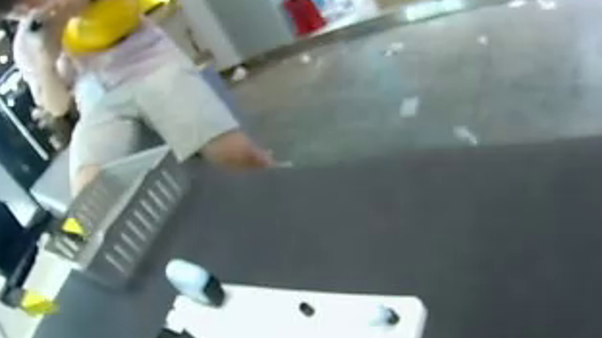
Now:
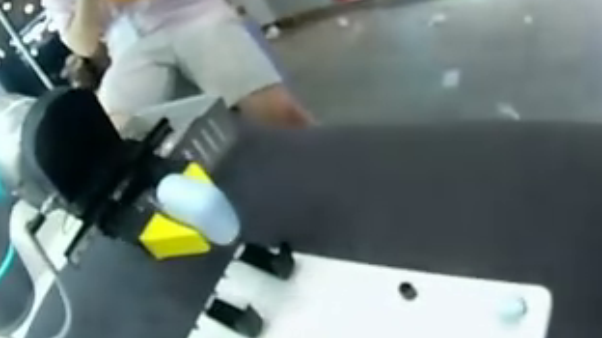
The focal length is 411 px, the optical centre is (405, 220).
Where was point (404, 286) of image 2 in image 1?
[303, 305]
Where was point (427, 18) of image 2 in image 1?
[386, 47]
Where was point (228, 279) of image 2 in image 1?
[175, 310]
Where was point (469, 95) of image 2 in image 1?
[427, 121]
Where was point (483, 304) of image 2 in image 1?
[366, 317]
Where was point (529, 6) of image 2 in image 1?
[483, 27]
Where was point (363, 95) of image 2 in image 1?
[327, 130]
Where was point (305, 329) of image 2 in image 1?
out of view
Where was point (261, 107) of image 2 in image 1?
[221, 152]
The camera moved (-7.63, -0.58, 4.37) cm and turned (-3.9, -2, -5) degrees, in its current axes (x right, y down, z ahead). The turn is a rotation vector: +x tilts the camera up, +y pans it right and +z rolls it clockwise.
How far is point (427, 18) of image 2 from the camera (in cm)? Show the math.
Same point in image 1: (386, 47)
Lens distortion: too large to triangulate
Depth by eye: about 247.5 cm
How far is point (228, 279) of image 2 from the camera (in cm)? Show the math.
Same point in image 1: (175, 310)
Lens distortion: too large to triangulate
Depth by eye: about 37.2 cm
